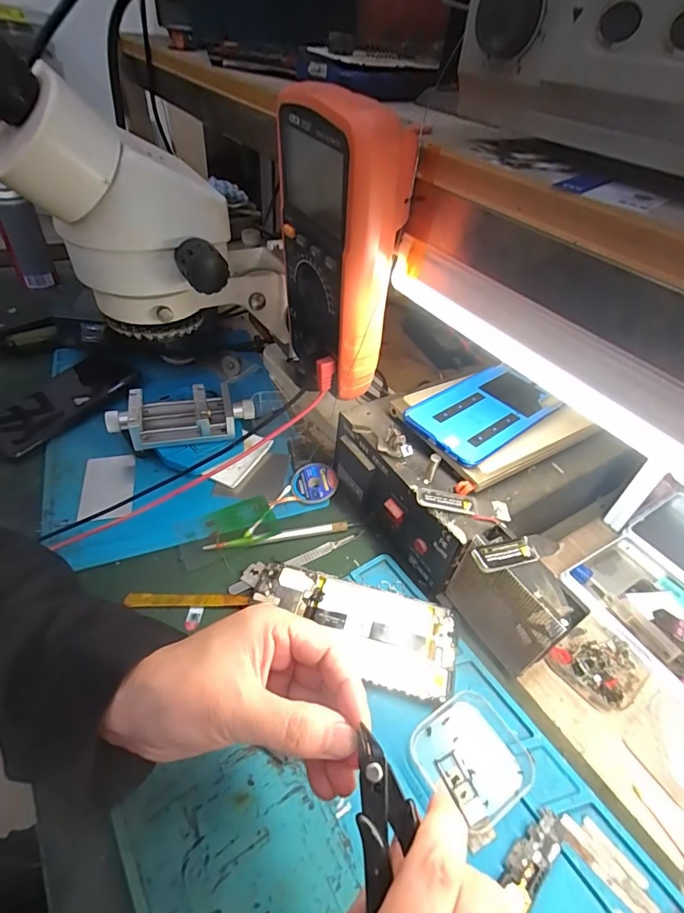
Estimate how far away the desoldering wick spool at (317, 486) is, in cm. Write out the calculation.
Edges: (290, 483), (338, 483)
Real size ≈ 4.8 cm
Size in the image = 338 − 290 = 48 px
Focal length ≈ 450 px
Distance from the camera = focal length × real size / size in the image = 450 × 4.8 / 48 = 45.0 cm
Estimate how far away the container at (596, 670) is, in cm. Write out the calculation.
Edges: (564, 636), (634, 700)
Real size ≈ 7.3 cm
Size in the image = √((634 − 564)² + (700 − 636)²) = 95 px
Distance from the camera = focal length × real size / size in the image = 450 × 7.3 / 95 = 34.6 cm
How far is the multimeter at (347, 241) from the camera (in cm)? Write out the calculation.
Edges: (347, 89), (347, 401)
Real size ≈ 20.6 cm
Size in the image = 401 − 89 = 312 px
Distance from the camera = focal length × real size / size in the image = 450 × 20.6 / 312 = 29.7 cm
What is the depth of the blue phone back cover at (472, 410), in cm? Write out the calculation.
Edges: (403, 418), (561, 404)
Real size ≈ 14.0 cm
Size in the image = √((561 − 403)² + (418 − 404)²) = 159 px
Distance from the camera = focal length × real size / size in the image = 450 × 14.0 / 159 = 39.6 cm
